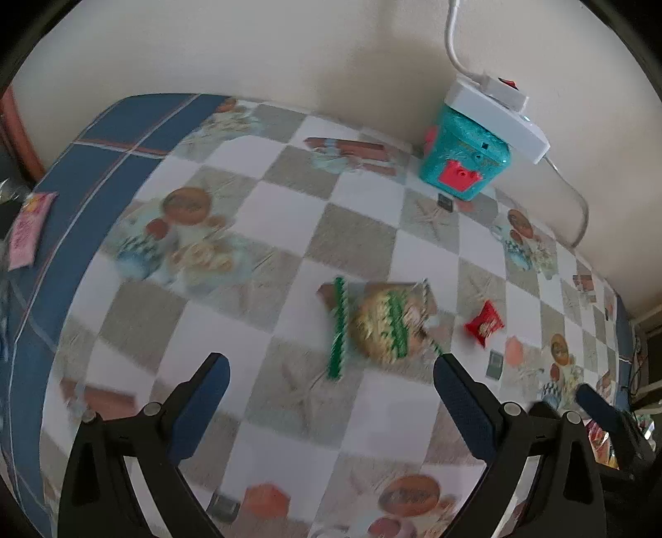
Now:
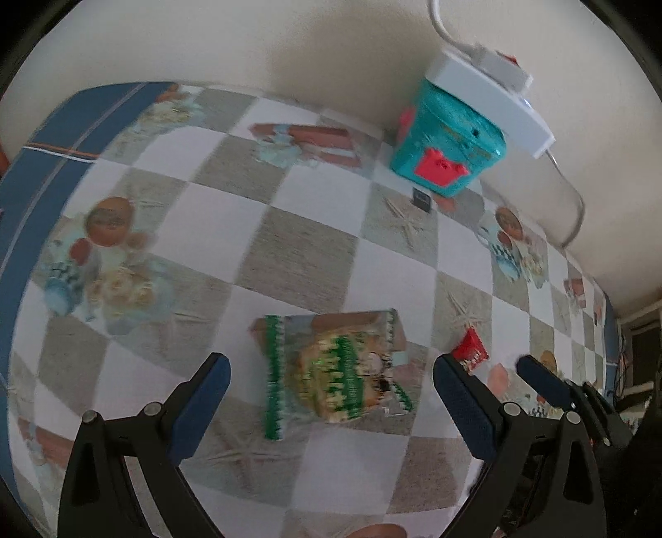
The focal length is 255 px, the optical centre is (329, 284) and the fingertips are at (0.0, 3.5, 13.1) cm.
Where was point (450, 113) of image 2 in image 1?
[464, 130]
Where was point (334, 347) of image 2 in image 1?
[386, 299]
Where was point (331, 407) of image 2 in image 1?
[383, 348]
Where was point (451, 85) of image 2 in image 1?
[464, 107]
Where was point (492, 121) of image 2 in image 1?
[499, 135]
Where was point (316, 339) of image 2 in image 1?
[372, 295]
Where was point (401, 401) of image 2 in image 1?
[435, 351]
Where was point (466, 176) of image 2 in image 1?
[479, 182]
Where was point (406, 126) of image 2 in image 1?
[431, 143]
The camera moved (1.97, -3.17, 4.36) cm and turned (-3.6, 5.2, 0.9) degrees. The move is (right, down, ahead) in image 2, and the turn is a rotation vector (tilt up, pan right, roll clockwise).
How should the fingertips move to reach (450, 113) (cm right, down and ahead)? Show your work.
Same point in image 1: (464, 130)
Lens distortion: too large to triangulate
Depth by eye ≈ 13.8 cm
Right of the camera ≈ 8.8 cm
Down from the camera ≈ -12.4 cm
Offset = (right, down, depth) − fingertips = (8.8, -12.4, 13.8) − (0.0, 3.5, 13.1) = (8.8, -15.9, 0.7) cm
Between the fingers? no
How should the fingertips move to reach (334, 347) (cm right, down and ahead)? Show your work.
Same point in image 1: (386, 299)
Lens distortion: small
With the camera's turn undone = (386, 299) rotated by (3.6, -5.2, -0.9) degrees = (362, 282)
Parallax in y = 282 − 347 = -65 px
Pixels from centre = 282 − 284 = -2 px
Depth = (focal length × move down − pixels from centre × move ahead) ÷ parallax = (255 × (-3.17) − (-2) × 4.36) ÷ (-65) = (-808.35 − (-8.72)) ÷ (-65) = -799.63 ÷ (-65) = 12.3 cm
Right of the camera = (x − centre x) × depth ÷ focal length = (334 − 329) × 12.3 ÷ 255 = 0.2 cm
Down from the camera = (y − centre y) × depth ÷ focal length = (347 − 284) × 12.3 ÷ 255 = 3.0 cm
Offset = (right, down, depth) − fingertips = (0.2, 3.0, 12.3) − (0.0, 3.5, 13.1) = (0.2, -0.5, -0.8) cm
Between the fingers? yes
